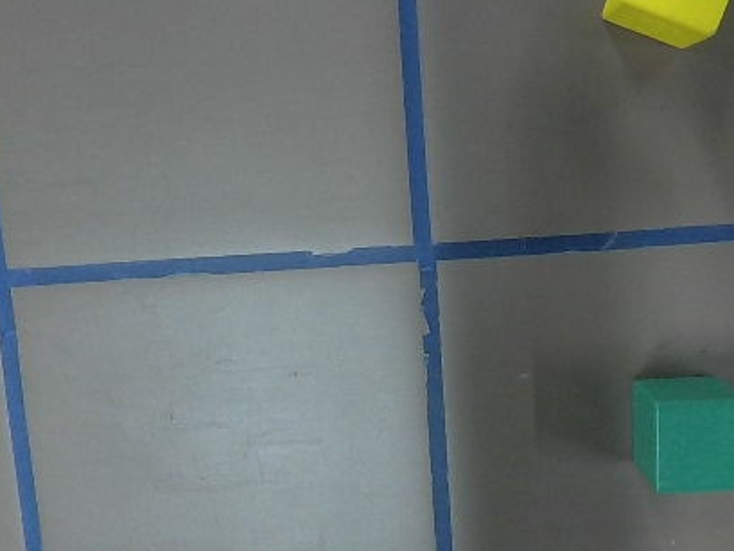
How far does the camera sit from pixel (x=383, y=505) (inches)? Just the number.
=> 19.0
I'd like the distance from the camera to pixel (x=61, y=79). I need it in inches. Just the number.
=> 18.3
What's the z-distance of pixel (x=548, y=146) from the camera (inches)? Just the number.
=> 17.8
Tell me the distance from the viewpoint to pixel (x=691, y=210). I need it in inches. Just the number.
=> 17.8
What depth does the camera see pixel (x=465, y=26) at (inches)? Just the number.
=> 17.6
